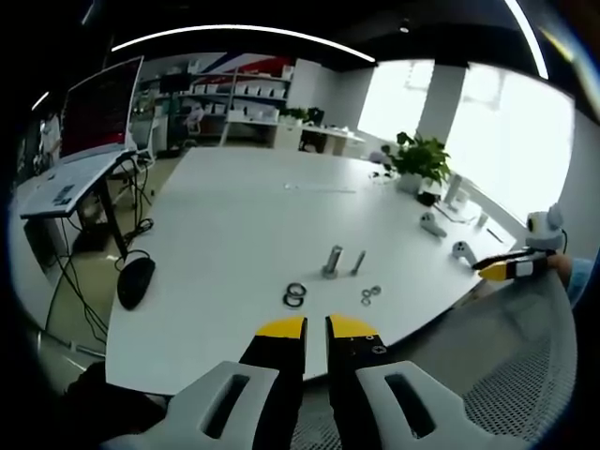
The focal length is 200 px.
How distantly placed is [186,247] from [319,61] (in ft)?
20.956

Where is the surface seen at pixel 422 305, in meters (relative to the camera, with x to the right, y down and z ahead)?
(0.249, 0.171, 0.371)

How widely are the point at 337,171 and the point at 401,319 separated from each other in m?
0.861

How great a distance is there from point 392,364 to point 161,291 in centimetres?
37.3

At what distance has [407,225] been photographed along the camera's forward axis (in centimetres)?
68.1

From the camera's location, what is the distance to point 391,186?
41.65 inches

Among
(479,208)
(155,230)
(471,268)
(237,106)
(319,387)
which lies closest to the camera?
(319,387)

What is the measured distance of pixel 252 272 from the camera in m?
0.366

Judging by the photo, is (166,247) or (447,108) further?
(447,108)

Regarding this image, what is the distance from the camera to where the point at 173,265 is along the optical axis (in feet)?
1.065

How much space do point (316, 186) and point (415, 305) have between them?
0.576 meters

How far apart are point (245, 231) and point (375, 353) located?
43.7 cm

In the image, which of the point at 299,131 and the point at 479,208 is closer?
the point at 479,208

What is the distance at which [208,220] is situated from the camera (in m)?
0.466

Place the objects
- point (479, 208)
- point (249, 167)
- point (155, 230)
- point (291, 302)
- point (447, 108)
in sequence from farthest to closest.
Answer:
1. point (447, 108)
2. point (479, 208)
3. point (249, 167)
4. point (155, 230)
5. point (291, 302)

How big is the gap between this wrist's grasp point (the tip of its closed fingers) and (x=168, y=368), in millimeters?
253

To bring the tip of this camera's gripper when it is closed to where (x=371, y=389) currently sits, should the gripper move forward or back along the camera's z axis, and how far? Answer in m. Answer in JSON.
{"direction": "back", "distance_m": 0.076}

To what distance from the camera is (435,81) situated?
220.0 cm

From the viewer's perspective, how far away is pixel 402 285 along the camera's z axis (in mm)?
416

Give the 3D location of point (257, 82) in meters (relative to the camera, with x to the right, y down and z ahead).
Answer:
(-1.465, -3.991, 4.188)

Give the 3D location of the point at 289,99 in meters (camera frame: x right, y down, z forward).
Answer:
(-0.618, -3.632, 4.743)

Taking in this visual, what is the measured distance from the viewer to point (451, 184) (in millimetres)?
1076

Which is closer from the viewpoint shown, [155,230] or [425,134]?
[155,230]

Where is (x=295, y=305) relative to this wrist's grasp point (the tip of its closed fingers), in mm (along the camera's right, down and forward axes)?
(-24, 82, 202)

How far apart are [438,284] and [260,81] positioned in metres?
5.889

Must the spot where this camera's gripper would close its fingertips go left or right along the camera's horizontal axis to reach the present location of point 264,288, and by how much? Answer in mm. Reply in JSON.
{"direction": "left", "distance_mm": 81}

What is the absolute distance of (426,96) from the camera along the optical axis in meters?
2.627
